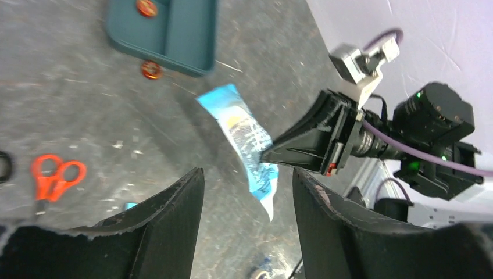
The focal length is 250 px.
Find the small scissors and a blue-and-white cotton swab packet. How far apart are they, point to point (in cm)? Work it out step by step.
Small scissors: pixel (52, 187), depth ≈ 26.2 cm
Blue-and-white cotton swab packet: pixel (223, 103), depth ≈ 28.6 cm
Offset in the image plane ≈ 20.1 cm
Depth offset = 28.6 - 26.2 = 2.4 cm
Total distance = sqrt(offset in the image plane^2 + depth offset^2) = sqrt(20.1^2 + 2.4^2) = 20.2 cm
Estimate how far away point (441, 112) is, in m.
0.27
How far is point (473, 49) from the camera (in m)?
0.54
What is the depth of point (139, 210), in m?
0.09
